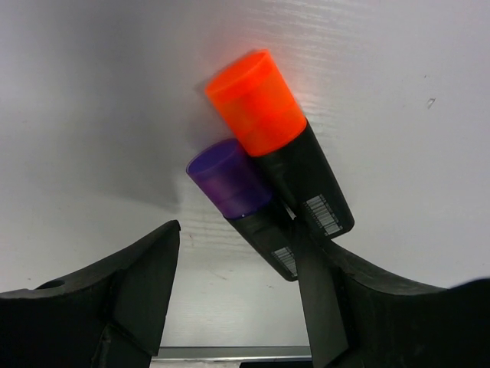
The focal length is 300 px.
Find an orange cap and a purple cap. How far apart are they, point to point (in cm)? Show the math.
Orange cap: pixel (250, 95), depth ~ 10.4 cm
Purple cap: pixel (222, 170), depth ~ 12.3 cm
Offset across the image ~ 2.7 cm
Depth offset = 12.3 - 10.4 = 1.9 cm
Straight-line distance = sqrt(offset across the image**2 + depth offset**2) = sqrt(2.7**2 + 1.9**2) = 3.3 cm
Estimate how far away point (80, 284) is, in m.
0.071
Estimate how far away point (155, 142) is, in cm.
12.9
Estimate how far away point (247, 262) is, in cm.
19.1
